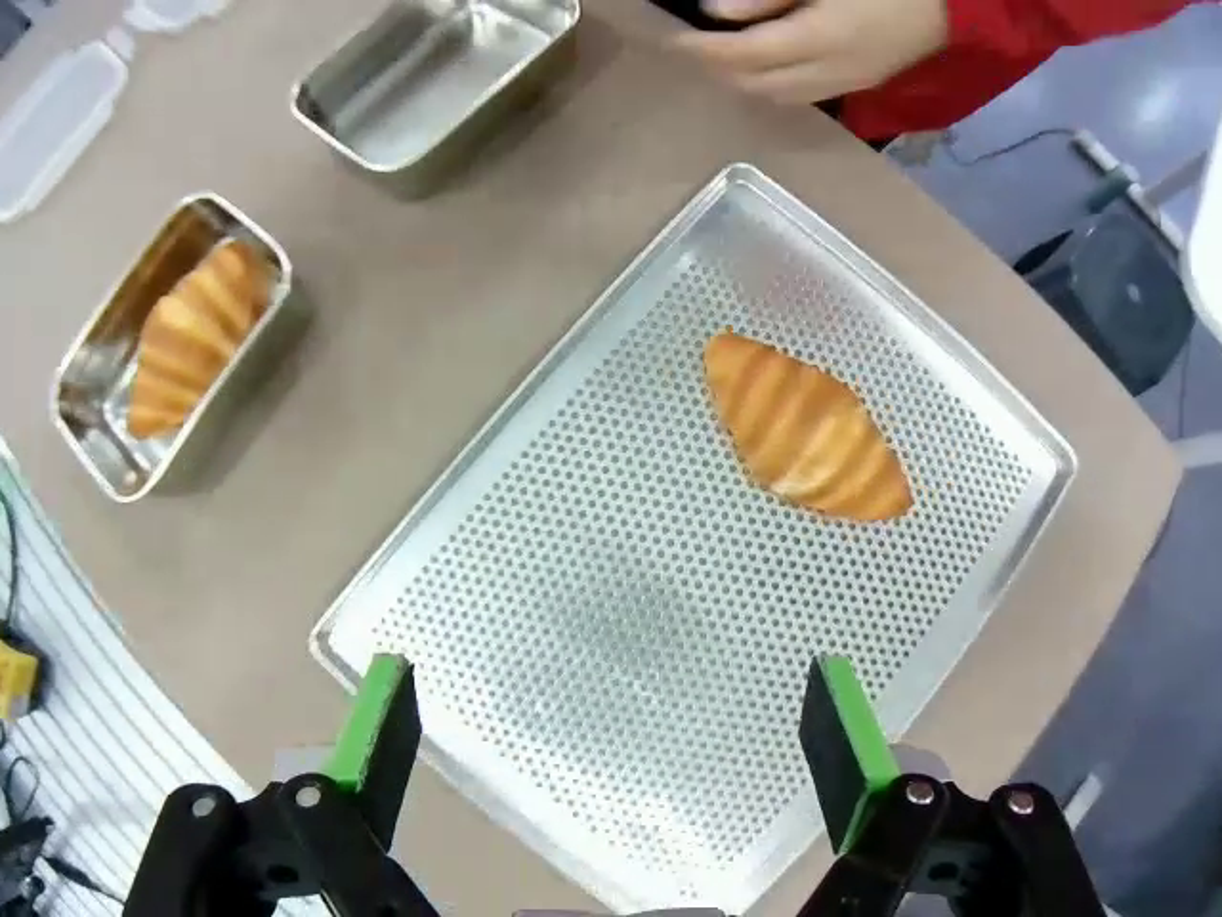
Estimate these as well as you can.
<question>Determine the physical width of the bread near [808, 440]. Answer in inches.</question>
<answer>2.8 in</answer>
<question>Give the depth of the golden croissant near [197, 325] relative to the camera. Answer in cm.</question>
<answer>36.9 cm</answer>
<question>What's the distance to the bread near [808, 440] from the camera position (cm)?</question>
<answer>35.6 cm</answer>
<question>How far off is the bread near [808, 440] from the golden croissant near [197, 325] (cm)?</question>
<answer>36.9 cm</answer>
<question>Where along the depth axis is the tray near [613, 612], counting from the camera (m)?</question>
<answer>0.391 m</answer>
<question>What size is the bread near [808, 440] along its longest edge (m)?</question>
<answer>0.127 m</answer>
